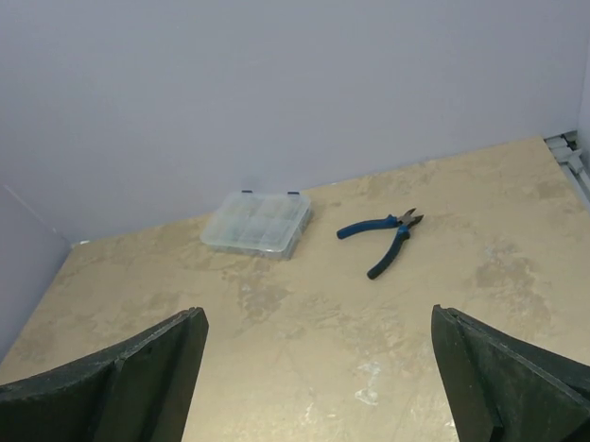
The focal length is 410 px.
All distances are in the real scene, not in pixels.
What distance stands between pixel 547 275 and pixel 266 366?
425 millimetres

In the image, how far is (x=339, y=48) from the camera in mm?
666

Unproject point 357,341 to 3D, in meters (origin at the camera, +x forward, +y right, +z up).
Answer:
(0.586, 0.092, -0.174)

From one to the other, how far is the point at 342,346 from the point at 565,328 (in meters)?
0.29

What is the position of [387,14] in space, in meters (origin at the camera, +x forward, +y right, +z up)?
(0.621, 0.142, 0.317)

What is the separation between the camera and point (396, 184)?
786 mm

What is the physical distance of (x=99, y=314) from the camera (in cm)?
84.5

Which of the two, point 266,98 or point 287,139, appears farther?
point 287,139

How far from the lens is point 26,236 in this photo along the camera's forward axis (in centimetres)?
99.9

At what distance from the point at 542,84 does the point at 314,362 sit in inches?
23.36

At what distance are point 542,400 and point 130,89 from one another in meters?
0.82

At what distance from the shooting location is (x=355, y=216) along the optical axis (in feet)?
2.51

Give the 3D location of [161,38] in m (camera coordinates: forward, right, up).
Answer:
(0.689, -0.218, 0.300)

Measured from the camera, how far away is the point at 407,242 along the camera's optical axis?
0.68m

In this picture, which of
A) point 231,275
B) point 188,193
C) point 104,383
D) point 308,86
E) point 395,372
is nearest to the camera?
point 104,383

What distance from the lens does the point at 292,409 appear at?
1.818 feet

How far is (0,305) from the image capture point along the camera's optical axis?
0.91m

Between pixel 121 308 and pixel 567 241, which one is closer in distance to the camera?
pixel 567 241

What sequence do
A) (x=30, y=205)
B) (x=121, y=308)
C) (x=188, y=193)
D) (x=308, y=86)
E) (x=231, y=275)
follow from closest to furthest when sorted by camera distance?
1. (x=308, y=86)
2. (x=231, y=275)
3. (x=121, y=308)
4. (x=188, y=193)
5. (x=30, y=205)

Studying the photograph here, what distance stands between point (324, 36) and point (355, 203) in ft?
1.00

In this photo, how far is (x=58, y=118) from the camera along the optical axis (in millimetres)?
824

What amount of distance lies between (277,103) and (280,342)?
0.42 m

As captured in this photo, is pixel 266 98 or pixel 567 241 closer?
pixel 567 241
